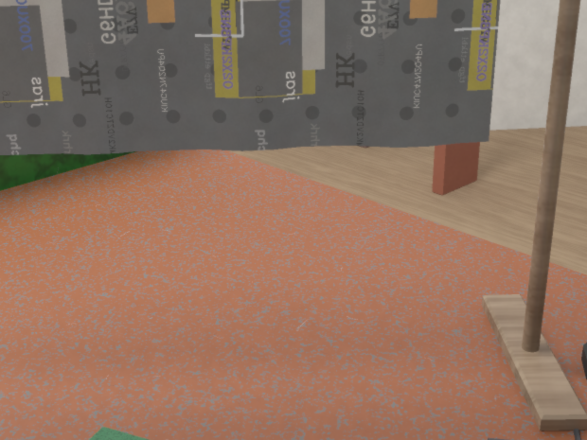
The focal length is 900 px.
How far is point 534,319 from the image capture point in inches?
24.02

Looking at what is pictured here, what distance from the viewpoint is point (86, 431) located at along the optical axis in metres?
0.559

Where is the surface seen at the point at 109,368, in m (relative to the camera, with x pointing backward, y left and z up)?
(-0.626, 0.129, -0.104)

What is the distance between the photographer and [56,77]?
0.527m

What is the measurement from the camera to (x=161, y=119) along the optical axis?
1.771ft

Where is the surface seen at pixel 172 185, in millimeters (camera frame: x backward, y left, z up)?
(-952, 128, 36)

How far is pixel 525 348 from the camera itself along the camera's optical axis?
24.45 inches

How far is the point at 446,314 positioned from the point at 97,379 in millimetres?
268

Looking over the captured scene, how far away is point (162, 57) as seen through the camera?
52.6 centimetres

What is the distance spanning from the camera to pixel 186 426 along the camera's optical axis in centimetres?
56.4

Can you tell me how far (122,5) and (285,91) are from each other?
10.6 centimetres

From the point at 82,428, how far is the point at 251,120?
0.725 feet

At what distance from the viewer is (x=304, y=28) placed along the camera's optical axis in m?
0.523

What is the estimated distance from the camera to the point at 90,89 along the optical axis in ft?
1.731

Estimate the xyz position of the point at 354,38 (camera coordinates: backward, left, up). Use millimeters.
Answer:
(-527, -35, 106)
